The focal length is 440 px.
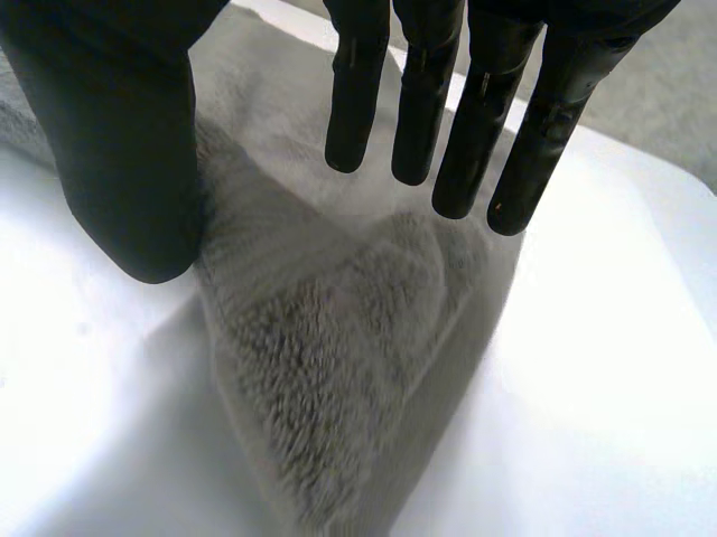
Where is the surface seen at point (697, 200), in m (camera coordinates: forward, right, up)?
(0.475, 0.372, 0.070)

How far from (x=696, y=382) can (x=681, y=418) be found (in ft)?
0.115

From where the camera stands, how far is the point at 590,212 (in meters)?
0.339

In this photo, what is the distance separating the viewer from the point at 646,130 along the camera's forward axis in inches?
22.85

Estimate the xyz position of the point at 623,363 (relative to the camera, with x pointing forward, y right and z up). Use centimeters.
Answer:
(20.1, 12.4, -4.5)

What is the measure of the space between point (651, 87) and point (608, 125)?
2.44 inches

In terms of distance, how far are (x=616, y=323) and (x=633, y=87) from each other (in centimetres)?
48.0

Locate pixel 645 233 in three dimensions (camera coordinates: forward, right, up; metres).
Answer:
(0.337, 0.224, 0.024)

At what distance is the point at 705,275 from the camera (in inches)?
12.29

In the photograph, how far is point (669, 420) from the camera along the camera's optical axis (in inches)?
7.08

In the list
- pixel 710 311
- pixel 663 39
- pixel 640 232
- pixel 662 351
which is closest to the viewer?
pixel 662 351

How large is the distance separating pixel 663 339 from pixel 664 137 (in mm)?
478

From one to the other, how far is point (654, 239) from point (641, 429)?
0.215 m

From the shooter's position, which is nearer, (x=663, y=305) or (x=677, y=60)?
(x=663, y=305)

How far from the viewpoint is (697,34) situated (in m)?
0.515

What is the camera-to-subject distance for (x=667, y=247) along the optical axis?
32.9cm

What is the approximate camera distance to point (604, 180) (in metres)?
0.421

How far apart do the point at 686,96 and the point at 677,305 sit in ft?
1.425

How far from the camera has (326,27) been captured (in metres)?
0.602

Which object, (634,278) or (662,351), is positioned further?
(634,278)

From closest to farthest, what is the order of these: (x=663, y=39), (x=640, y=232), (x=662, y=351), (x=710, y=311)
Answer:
(x=662, y=351) < (x=710, y=311) < (x=640, y=232) < (x=663, y=39)

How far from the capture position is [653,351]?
8.45 inches

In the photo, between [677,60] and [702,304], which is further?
[677,60]
